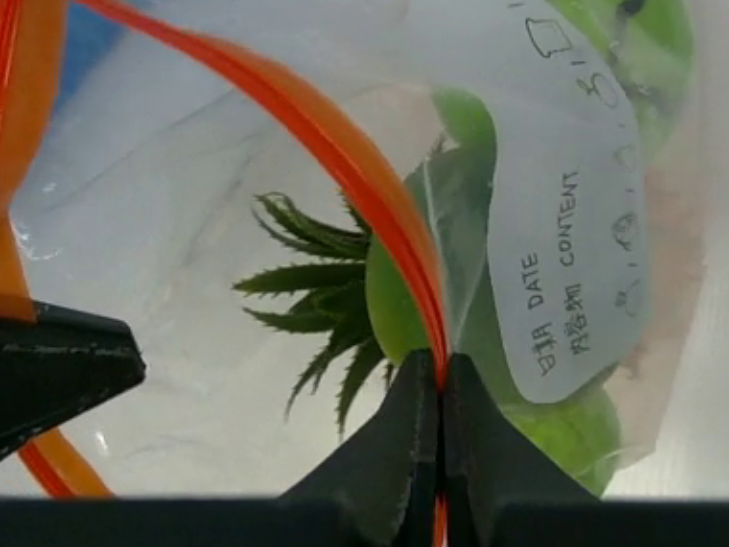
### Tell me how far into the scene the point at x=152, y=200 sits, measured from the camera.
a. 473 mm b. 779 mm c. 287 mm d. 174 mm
a. 473 mm

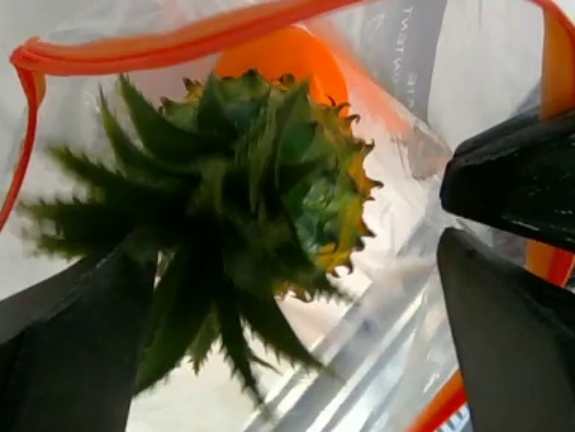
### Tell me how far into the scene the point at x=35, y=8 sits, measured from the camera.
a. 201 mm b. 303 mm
b. 303 mm

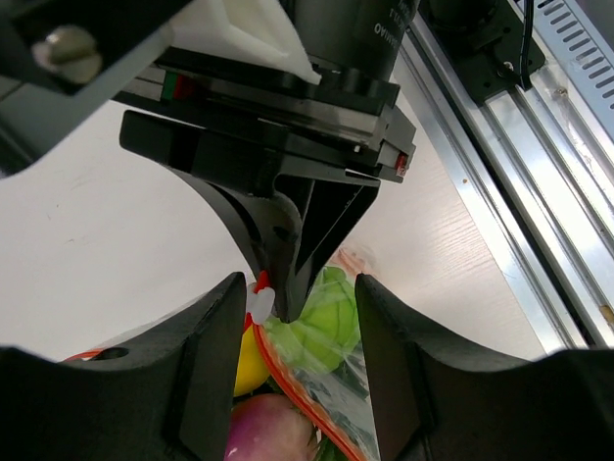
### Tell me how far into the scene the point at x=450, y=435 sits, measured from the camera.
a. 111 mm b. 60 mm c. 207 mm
b. 60 mm

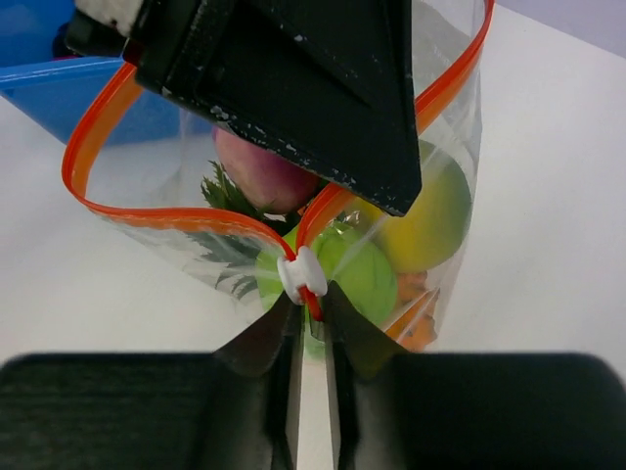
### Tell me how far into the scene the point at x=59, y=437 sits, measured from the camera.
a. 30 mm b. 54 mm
a. 30 mm

